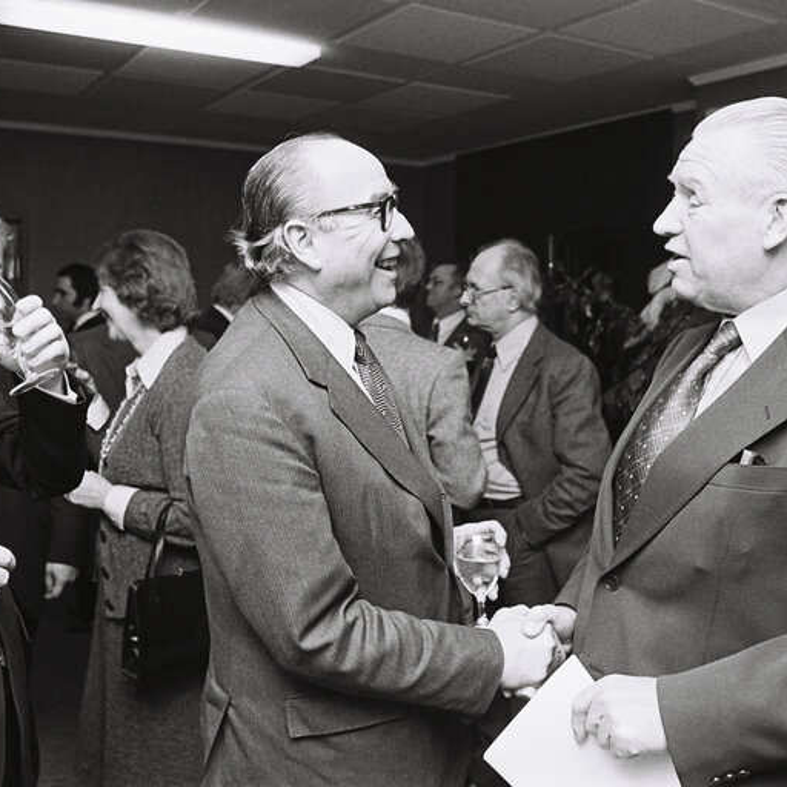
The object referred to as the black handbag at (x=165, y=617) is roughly 32 centimetres long.
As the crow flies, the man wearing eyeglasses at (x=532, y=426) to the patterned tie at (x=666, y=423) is 182 centimetres.
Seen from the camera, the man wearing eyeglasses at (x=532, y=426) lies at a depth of 368 centimetres.
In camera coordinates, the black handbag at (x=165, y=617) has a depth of 260 centimetres.
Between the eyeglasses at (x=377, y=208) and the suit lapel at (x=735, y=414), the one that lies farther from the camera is the eyeglasses.
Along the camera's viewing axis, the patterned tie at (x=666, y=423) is 186 centimetres out.
